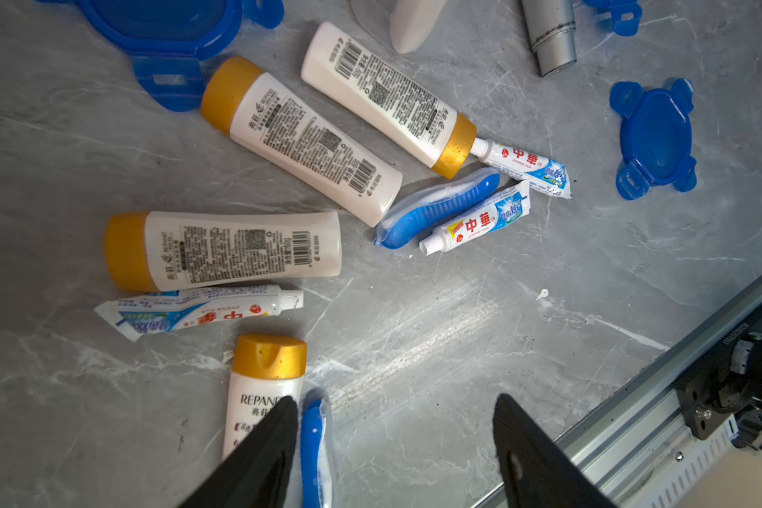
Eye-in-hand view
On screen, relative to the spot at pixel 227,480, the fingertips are higher.
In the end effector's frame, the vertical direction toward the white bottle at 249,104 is up.
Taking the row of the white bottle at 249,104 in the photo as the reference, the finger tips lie below it.
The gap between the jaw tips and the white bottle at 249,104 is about 164 mm.
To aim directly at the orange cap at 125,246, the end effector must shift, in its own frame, up.
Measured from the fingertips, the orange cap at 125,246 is 157 mm away.
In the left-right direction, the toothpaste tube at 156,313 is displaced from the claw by 132 mm to the left.
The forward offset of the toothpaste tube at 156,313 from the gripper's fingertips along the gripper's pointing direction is 62 mm.
